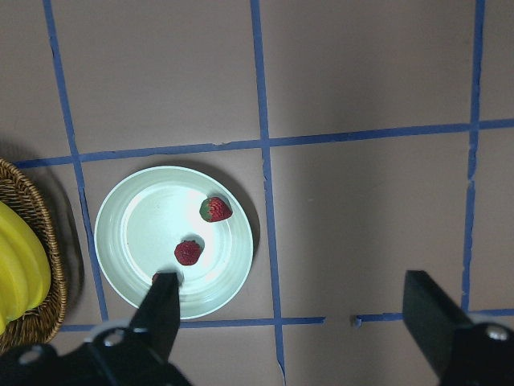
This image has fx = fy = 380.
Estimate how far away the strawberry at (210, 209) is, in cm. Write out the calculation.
Physical size ~ 3.3 cm
Edge pixels: (200, 212), (227, 206)
Size in pixels = sqrt((227 - 200)**2 + (212 - 206)**2) = 28 px
Distance from the camera = focal length * physical size / size in pixels = 380 * 3.3 / 28 = 44.8 cm
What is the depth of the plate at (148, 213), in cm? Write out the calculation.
Physical size ~ 19.6 cm
Edge pixels: (96, 220), (251, 261)
Size in pixels = sqrt((251 - 96)**2 + (261 - 220)**2) = 160 px
Distance from the camera = focal length * physical size / size in pixels = 380 * 19.6 / 160 = 46.6 cm
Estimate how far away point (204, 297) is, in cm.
48.5
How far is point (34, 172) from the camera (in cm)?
47.6
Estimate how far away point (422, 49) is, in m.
0.410
